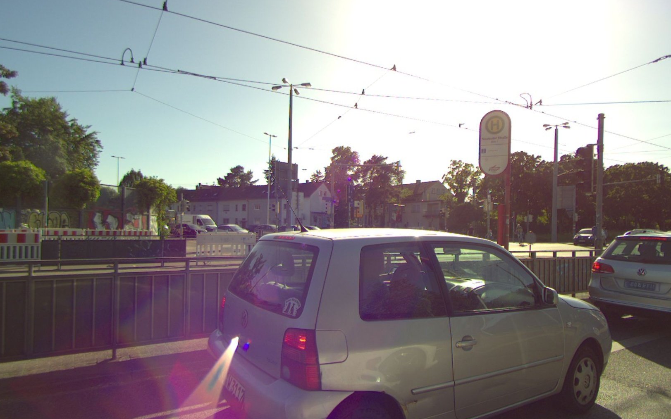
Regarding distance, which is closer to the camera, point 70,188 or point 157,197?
point 70,188

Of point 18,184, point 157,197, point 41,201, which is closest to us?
point 18,184

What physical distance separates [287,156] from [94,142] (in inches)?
1144

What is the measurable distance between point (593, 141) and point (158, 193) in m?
25.4

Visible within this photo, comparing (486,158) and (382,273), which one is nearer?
(382,273)

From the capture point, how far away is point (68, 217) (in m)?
21.2

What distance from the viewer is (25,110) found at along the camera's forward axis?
40.9m

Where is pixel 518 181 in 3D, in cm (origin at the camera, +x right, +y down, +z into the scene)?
(2862, -422, 6541)

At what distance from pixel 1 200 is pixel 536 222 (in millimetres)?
79735

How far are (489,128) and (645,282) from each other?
340 cm

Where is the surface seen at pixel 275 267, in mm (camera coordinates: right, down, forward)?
(-422, 394, 2819)

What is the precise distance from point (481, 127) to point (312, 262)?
21.4ft

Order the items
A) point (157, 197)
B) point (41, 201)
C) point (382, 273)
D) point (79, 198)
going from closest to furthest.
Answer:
point (382, 273)
point (41, 201)
point (79, 198)
point (157, 197)

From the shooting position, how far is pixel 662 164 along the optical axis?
70046mm

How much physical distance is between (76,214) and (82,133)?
2828cm

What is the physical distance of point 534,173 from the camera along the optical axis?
6265 cm

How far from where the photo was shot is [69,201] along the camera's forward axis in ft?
69.5

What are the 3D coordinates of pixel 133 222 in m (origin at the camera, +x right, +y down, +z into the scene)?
(-13.06, 0.85, 25.74)

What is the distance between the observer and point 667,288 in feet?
19.3

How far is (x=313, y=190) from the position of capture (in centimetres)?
7658

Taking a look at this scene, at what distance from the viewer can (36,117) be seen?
130ft

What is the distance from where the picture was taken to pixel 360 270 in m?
3.14

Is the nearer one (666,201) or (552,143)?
(552,143)
